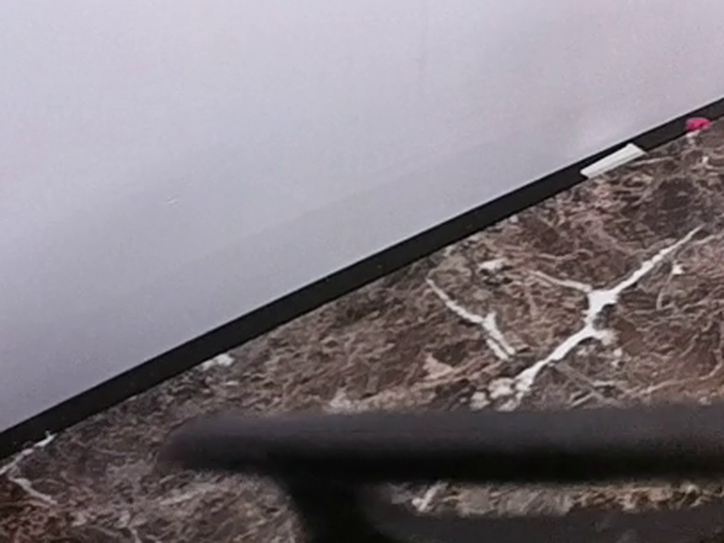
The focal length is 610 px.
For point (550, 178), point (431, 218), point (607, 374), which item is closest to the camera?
point (607, 374)

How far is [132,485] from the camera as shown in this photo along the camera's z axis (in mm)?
280

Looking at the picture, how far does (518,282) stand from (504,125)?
0.345 ft

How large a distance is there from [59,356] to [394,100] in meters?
0.238

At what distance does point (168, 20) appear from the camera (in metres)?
0.242

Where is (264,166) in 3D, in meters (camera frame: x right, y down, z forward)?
(-0.051, -0.055, 0.313)

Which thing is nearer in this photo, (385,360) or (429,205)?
(385,360)

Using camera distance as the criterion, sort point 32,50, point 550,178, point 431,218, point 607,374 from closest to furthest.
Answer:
point 32,50 → point 607,374 → point 431,218 → point 550,178

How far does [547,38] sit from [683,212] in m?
0.146

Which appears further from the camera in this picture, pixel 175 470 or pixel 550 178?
pixel 550 178

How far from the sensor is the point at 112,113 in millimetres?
255

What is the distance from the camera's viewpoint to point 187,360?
0.353 meters

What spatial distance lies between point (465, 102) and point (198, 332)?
21.1 cm

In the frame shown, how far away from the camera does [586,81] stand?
1.274 feet

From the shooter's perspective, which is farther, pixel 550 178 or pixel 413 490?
pixel 550 178

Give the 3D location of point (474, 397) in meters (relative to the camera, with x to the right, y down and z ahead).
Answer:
(0.055, 0.062, 0.295)

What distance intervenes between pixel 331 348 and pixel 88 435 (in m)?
0.143

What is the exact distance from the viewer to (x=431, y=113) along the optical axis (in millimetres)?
343

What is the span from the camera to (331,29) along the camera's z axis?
0.926ft

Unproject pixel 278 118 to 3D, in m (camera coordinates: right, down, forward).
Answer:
(-0.042, -0.077, 0.299)

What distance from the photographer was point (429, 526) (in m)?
0.250

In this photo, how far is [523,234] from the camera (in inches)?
14.61

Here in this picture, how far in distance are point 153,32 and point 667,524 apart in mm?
312
